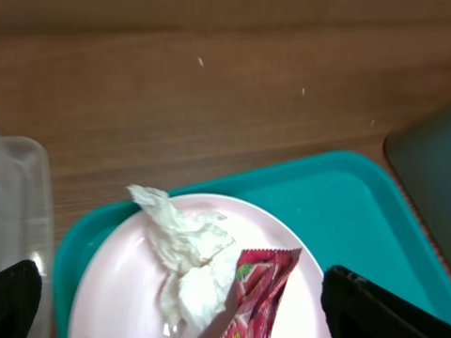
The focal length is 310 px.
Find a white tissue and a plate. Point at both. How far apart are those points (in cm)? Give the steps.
White tissue: pixel (197, 250), depth ≈ 22.7 cm
Plate: pixel (114, 308), depth ≈ 21.8 cm
Gap in the image plane ≈ 7.2 cm
Depth gap = 22.7 − 21.8 = 0.9 cm
Total distance = √(gap in the image plane² + depth gap²) = √(7.2² + 0.9²) = 7.3 cm
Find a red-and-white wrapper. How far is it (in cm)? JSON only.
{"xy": [264, 266], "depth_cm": 22.3}
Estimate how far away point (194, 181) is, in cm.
27.7
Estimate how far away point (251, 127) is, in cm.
31.0
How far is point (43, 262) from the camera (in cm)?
22.5
